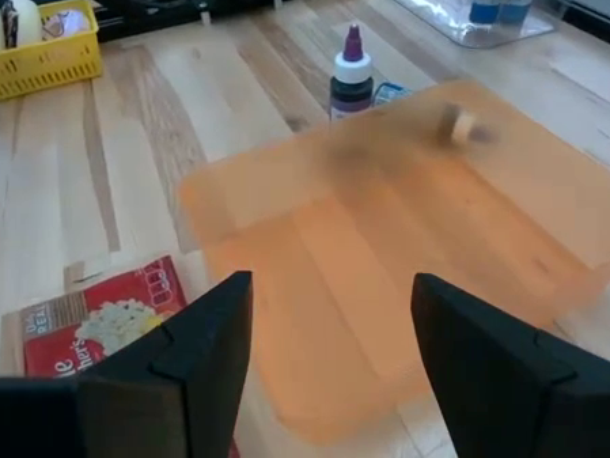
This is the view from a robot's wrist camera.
Depth of the blue-capped white bottle at (516, 11) from the viewer?
(1) 156.5 cm (2) 53.9 cm (3) 91.9 cm (4) 31.7 cm
Answer: (2) 53.9 cm
the purple-capped bottle at (351, 79), width
(1) 6.1 cm (2) 2.8 cm (3) 0.6 cm (4) 1.3 cm
Answer: (2) 2.8 cm
Measure the purple-capped bottle at (351, 79) for me, longest side.
(1) 2.4 cm (2) 11.0 cm (3) 6.6 cm (4) 4.0 cm
Answer: (3) 6.6 cm
